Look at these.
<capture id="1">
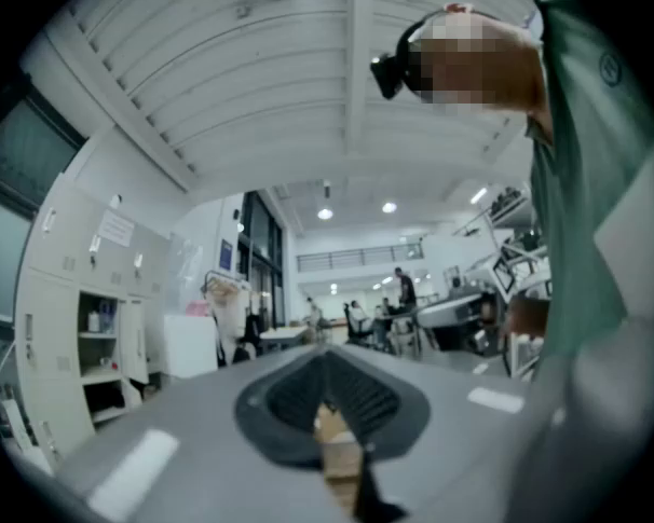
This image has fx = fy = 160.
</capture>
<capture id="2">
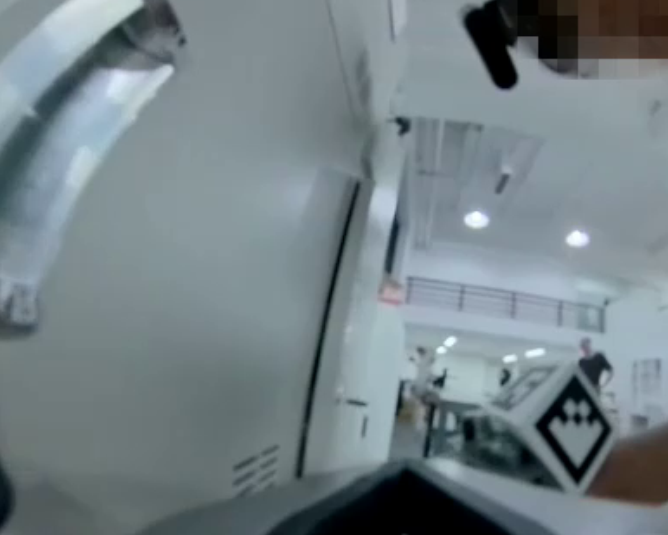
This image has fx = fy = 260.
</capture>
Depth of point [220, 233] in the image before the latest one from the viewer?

2.13 meters

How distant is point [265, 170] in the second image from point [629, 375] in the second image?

7.01 meters

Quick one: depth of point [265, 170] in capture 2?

0.16 meters

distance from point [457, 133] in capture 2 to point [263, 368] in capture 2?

4.91 meters

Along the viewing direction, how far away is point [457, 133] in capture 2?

3.99 meters

